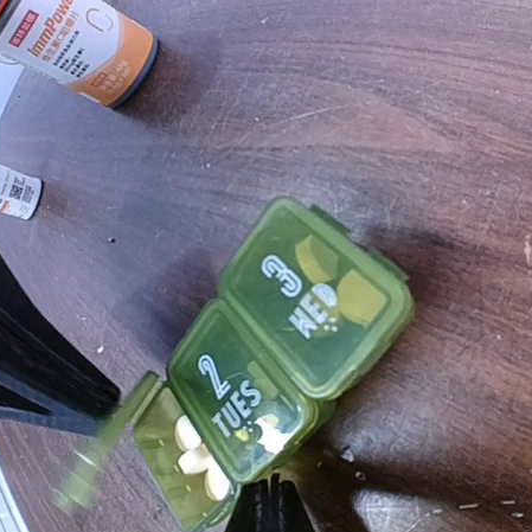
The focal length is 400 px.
- shallower of the lid at 326,305 and the small white bottle: lid
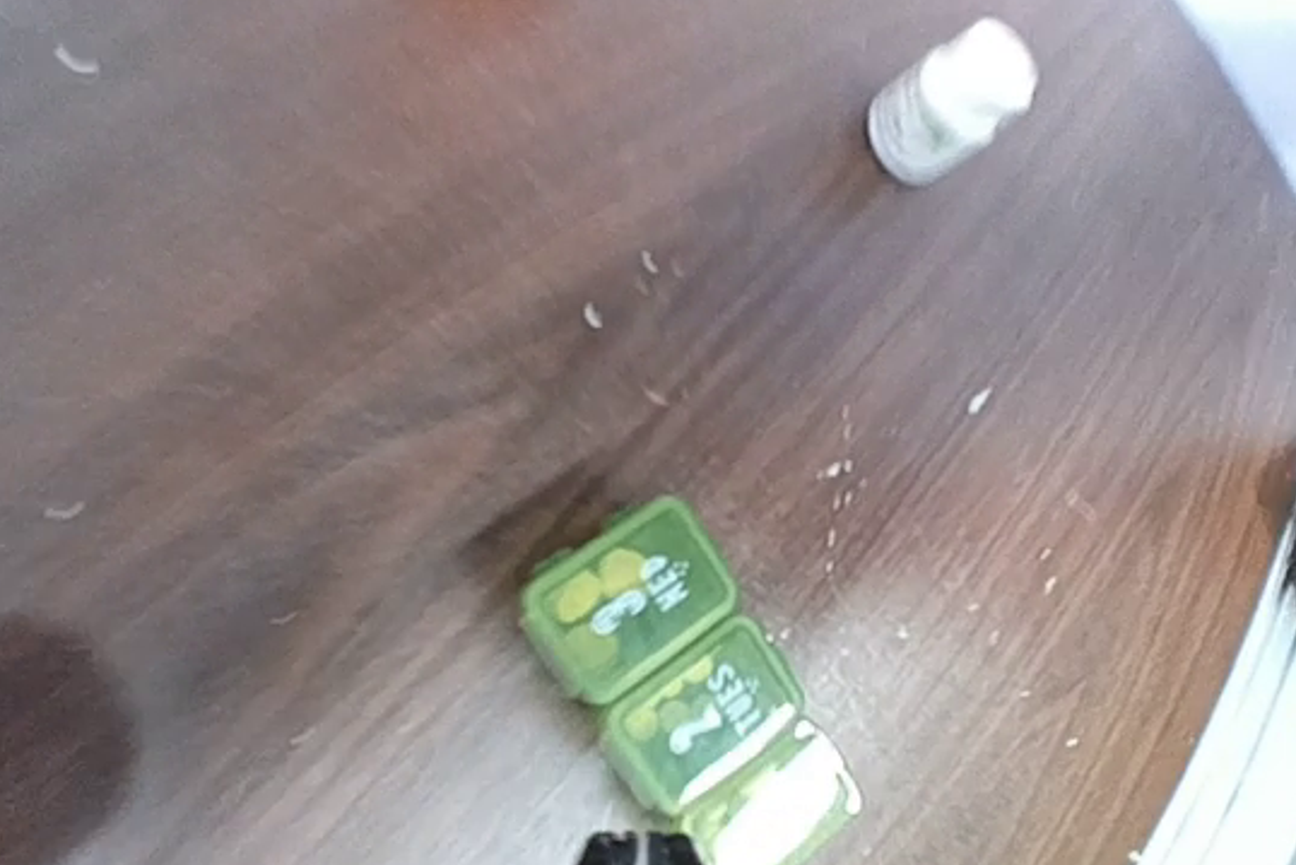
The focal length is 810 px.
- shallower of the lid at 629,598 and the small white bottle at 967,87: lid
